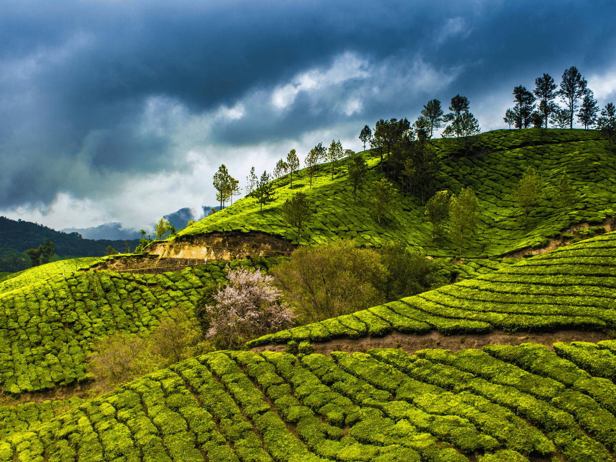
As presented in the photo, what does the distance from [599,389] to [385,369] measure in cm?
1058

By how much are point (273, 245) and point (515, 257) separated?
157ft

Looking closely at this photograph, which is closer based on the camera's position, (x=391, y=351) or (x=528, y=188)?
(x=391, y=351)

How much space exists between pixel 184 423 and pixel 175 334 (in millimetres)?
17128

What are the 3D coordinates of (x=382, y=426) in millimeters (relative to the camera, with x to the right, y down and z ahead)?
(3905, 10507, 18163)

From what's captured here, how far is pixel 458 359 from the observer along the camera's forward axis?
21691mm

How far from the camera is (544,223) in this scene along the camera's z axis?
79797 mm

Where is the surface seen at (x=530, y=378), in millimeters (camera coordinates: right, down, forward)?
(11942, 8026, 18830)

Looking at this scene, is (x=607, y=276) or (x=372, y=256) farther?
(x=372, y=256)

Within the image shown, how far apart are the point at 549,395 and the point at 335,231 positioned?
2478 inches

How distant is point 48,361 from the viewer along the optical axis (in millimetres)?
40406

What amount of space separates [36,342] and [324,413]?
4386cm

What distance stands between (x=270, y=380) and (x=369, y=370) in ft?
22.6

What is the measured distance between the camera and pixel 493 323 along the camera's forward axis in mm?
24019

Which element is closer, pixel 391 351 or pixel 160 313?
pixel 391 351

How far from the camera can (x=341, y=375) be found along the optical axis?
888 inches

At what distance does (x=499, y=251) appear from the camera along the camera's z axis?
72908 mm

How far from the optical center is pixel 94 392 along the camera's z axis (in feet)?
114

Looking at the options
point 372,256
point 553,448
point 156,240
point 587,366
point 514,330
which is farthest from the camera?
point 156,240

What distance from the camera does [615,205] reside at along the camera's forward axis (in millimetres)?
75135

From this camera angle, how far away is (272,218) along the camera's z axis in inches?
3117

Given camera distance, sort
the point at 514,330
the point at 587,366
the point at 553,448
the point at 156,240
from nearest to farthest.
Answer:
the point at 553,448
the point at 587,366
the point at 514,330
the point at 156,240

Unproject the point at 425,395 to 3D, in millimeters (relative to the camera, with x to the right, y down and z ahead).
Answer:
(6680, 9471, 19591)
